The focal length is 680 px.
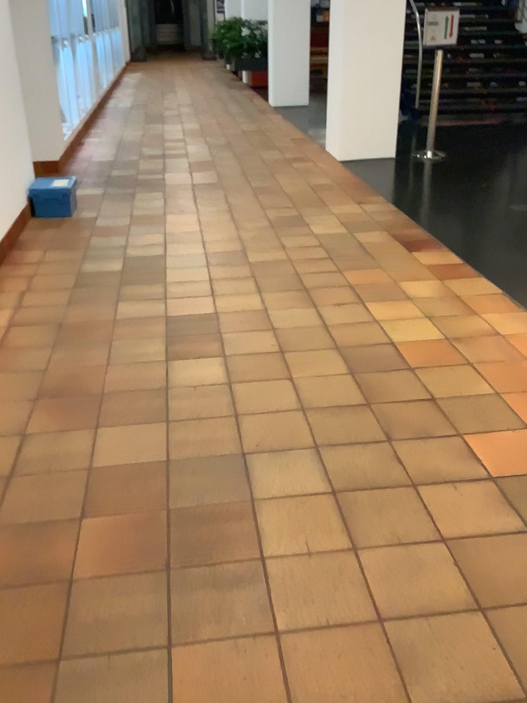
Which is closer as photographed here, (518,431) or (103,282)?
(518,431)

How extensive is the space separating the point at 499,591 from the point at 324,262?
8.55 feet

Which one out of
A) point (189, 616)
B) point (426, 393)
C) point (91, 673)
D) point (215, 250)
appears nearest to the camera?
point (91, 673)

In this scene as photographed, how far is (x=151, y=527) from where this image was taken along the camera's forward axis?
1.99 metres

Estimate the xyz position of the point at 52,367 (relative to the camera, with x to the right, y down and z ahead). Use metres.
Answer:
(-0.89, 0.07, 2.88)

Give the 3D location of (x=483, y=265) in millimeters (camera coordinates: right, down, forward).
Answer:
(1293, -504, 4006)

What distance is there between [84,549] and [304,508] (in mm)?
639

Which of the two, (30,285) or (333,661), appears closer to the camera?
(333,661)

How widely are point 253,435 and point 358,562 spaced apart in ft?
2.29

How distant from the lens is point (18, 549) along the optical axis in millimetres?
1906

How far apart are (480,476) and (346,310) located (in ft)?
4.58

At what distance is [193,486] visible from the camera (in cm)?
216

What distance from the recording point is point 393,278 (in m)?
3.80

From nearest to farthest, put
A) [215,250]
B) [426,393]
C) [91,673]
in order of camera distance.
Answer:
[91,673] → [426,393] → [215,250]

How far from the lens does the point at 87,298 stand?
3.60 m

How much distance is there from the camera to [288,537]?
1.94 metres

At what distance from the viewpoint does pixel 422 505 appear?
205 centimetres

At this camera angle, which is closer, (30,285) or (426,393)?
(426,393)

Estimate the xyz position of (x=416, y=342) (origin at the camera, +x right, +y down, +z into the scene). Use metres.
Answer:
(0.68, -0.04, 3.05)

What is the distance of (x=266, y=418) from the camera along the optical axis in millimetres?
2506

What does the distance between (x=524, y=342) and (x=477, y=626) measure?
1.66 metres

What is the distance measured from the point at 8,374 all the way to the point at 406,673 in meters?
2.00

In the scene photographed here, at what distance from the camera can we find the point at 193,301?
354 centimetres
